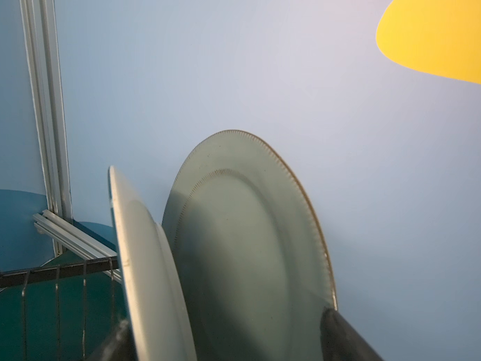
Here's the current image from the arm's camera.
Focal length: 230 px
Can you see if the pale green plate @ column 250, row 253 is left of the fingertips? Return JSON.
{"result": false}
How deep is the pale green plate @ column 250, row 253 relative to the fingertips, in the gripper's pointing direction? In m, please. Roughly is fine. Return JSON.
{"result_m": 0.06}
